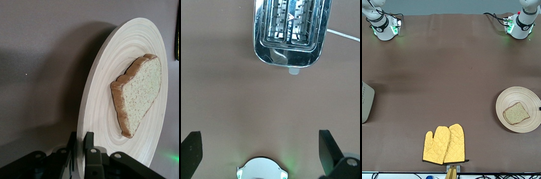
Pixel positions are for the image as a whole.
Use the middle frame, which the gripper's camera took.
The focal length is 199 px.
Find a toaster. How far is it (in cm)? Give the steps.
Pixel: (293, 5)
Edge pixels: (254, 0), (330, 9)
Span in the image = √((330 - 254)² + (9 - 0)²) = 77 px
Physical span ≈ 15.4 cm
Distance from the camera = focal length × physical span / span in the image = 199 × 15.4 / 77 = 39.8 cm
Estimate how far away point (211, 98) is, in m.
0.67
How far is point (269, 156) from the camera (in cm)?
71.5
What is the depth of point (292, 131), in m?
0.68
